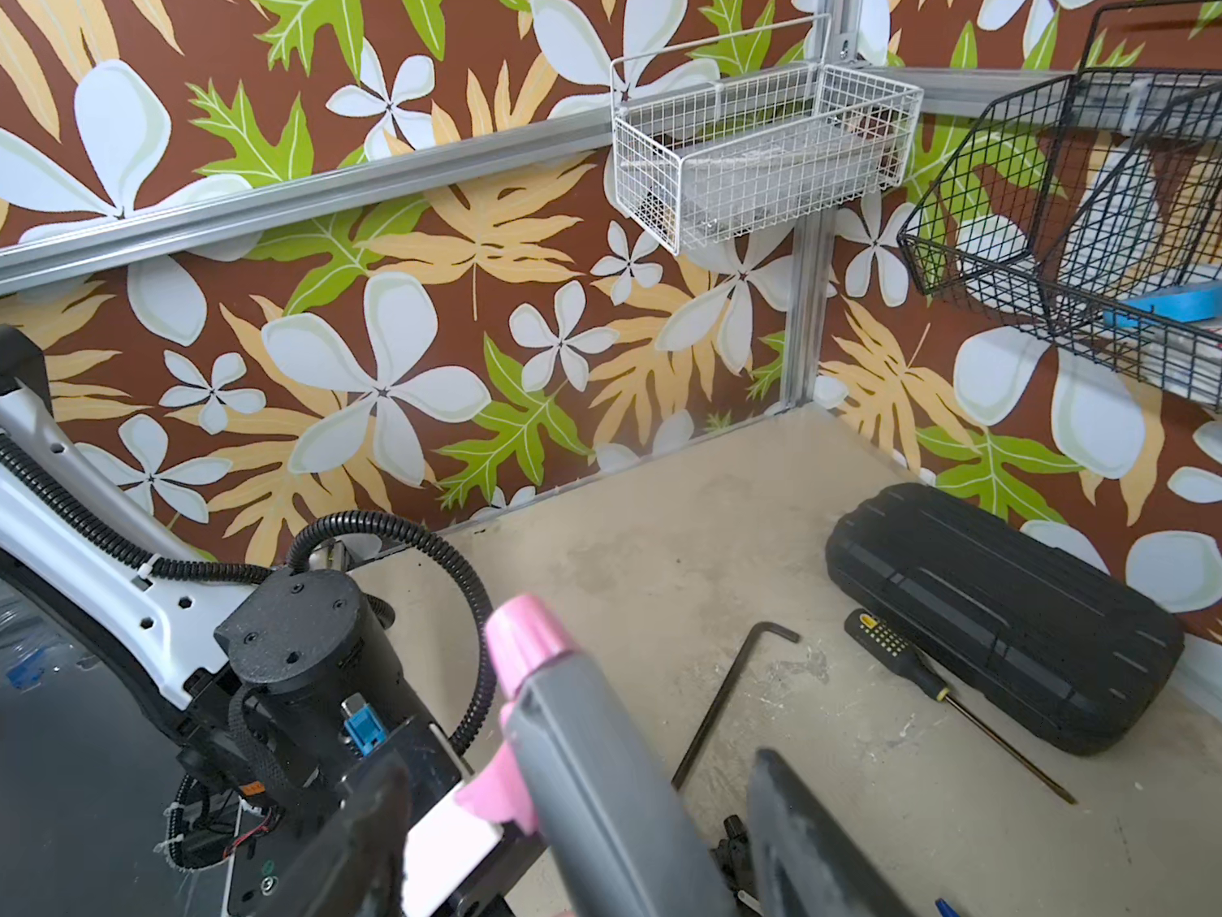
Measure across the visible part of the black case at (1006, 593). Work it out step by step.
Actual size ≈ 14.1 cm
Edges: (958, 677), (1037, 541)
Apparent size = √((1037 − 958)² + (677 − 541)²) = 157 px
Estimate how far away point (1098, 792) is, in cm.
41.3
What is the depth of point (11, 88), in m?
0.432
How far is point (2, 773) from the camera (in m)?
0.565
